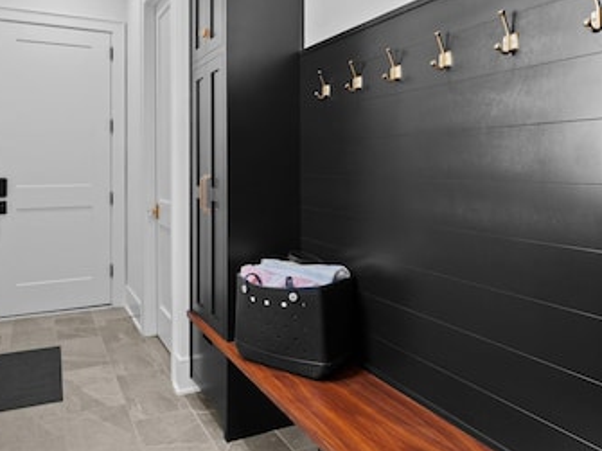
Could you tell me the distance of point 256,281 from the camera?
6.89 feet

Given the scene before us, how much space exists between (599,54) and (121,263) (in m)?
4.10

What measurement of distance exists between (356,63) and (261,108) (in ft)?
1.88

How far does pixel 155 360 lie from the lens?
11.2 feet

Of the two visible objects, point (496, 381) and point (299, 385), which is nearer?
point (496, 381)

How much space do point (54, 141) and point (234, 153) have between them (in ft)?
8.29

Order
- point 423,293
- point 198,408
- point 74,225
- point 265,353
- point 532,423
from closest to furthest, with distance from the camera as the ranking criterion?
point 532,423 < point 423,293 < point 265,353 < point 198,408 < point 74,225

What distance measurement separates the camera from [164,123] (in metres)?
3.50

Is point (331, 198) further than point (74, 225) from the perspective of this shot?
No

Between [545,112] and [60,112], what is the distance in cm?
392

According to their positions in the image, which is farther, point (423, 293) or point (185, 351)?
point (185, 351)

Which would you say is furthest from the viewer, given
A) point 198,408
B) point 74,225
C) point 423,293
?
point 74,225

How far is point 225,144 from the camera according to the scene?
7.78 ft

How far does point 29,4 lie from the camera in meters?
4.05

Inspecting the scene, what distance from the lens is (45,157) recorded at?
13.8 ft

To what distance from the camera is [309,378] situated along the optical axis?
196 cm

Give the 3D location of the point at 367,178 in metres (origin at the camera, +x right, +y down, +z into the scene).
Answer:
(0.25, -0.18, 1.99)

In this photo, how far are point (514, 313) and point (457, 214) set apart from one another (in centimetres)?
32

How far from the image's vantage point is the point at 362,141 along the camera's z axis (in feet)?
6.59

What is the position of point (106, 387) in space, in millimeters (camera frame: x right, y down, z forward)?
(-1070, 877, 3011)

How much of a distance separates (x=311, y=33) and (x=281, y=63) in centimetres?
20

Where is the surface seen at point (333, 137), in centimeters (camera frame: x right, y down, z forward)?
(13, -37, 220)

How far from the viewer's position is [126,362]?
3377 mm
